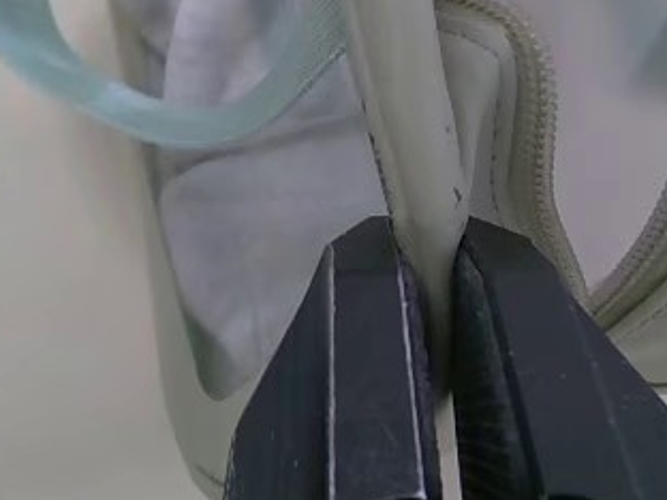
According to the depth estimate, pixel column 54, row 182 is 21.8 centimetres from the camera.
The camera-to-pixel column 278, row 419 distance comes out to 6.6 centimetres.
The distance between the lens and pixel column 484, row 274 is 7.7 centimetres.
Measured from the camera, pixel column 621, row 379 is 6.8 centimetres away.
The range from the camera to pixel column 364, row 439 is 6.3 centimetres.
